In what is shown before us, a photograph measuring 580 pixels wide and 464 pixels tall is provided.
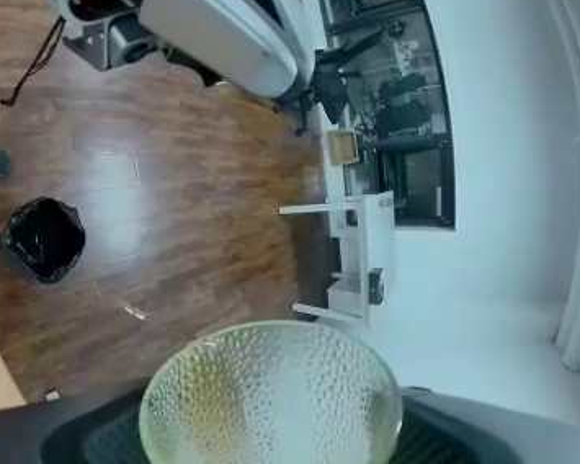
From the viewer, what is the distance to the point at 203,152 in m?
1.25

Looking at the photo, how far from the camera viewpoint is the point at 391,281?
206.6 cm

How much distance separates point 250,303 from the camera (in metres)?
1.50

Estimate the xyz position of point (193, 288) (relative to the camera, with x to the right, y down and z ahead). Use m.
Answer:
(-0.484, 0.279, 1.163)

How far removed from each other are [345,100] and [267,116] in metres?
0.57

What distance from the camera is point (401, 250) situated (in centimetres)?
219.9

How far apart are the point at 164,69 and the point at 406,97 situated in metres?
2.06

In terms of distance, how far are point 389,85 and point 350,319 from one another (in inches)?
85.38

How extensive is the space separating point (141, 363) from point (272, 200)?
4.162 ft

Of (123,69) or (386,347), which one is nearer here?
(123,69)

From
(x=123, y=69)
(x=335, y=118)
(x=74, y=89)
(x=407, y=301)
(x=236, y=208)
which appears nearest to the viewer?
(x=74, y=89)

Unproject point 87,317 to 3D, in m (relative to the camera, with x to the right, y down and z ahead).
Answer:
(-0.774, 0.314, 0.735)

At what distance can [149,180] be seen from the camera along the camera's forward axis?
100.2 cm

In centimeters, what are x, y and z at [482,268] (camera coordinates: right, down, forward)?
(161.8, 27.0, 179.5)

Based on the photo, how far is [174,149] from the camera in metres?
1.11

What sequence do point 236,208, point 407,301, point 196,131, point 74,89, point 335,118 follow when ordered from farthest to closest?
1. point 407,301
2. point 335,118
3. point 236,208
4. point 196,131
5. point 74,89

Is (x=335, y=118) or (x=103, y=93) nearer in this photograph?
(x=103, y=93)

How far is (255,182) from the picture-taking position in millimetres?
1594

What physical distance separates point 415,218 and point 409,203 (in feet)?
0.51

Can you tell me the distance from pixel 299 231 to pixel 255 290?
668mm

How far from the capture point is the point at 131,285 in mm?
903

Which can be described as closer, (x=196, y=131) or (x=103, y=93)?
(x=103, y=93)

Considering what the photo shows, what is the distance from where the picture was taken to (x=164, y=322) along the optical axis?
1.01m
